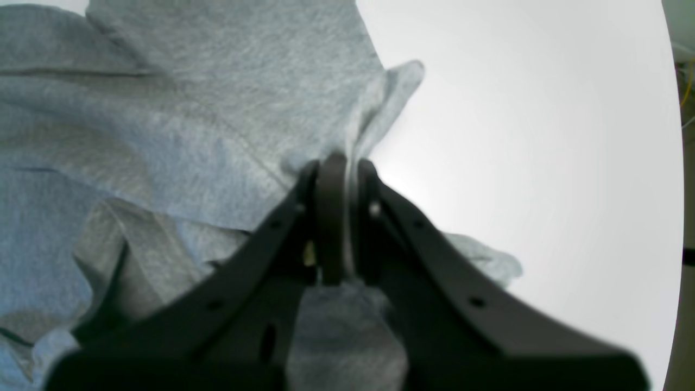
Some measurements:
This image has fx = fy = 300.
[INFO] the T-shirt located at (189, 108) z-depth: 16.1cm
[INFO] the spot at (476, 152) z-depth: 20.2cm
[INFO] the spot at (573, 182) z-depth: 20.1cm
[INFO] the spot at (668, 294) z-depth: 19.9cm
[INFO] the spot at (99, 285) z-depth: 16.3cm
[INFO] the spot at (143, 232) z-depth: 16.2cm
